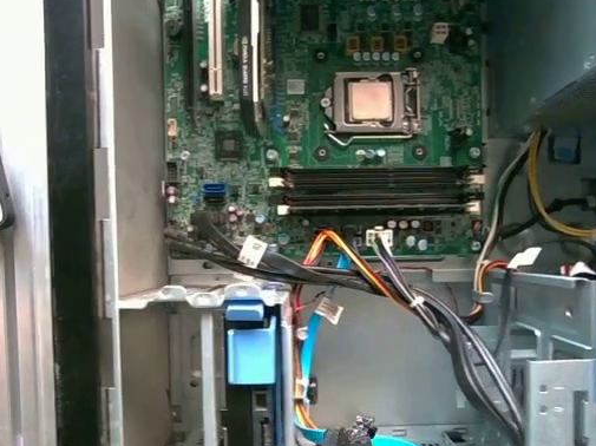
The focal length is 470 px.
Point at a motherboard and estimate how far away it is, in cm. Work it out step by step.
Pixel: (322, 93)
Opposite edges: (166, 117), (480, 117)
Size in the image = 480 - 166 = 314 px
Real size ≈ 24.2 cm
Depth = focal length · real size / size in the image = 470 · 24.2 / 314 = 36.2 cm
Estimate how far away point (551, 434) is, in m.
0.220
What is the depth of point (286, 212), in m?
0.338
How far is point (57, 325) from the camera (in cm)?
20.1
